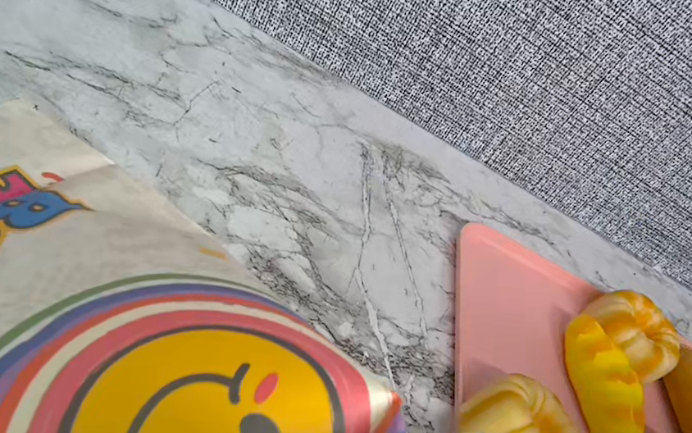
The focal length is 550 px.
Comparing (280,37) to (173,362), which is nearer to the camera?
(173,362)

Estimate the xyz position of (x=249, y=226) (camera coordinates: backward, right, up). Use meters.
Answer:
(-0.421, -0.073, -0.009)

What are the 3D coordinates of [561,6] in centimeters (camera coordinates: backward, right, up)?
(-58.2, 21.9, 19.6)

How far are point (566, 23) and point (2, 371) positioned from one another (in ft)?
1.969

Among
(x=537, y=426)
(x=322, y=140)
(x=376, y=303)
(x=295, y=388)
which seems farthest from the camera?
(x=322, y=140)

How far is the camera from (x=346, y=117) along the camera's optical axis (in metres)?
0.572

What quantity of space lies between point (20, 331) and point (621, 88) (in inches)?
25.21

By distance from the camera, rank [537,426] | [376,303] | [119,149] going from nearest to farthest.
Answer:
1. [537,426]
2. [119,149]
3. [376,303]

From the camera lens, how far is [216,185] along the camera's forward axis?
1.404 feet

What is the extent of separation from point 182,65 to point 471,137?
0.348 metres

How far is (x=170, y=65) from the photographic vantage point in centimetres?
48.9

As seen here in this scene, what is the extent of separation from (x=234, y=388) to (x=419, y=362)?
31.0 centimetres

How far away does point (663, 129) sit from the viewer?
64.3cm

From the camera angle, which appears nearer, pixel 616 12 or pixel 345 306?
pixel 345 306

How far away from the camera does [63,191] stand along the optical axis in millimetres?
194

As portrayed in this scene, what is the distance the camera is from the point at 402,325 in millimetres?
434

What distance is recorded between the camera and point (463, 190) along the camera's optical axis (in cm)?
59.7

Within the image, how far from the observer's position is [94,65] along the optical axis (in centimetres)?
44.4

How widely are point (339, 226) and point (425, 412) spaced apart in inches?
6.29

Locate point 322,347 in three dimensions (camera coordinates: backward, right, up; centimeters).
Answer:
(-14.0, -0.6, -3.2)

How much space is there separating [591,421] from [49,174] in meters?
0.447

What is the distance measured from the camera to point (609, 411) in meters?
0.452

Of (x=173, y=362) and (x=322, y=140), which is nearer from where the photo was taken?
(x=173, y=362)
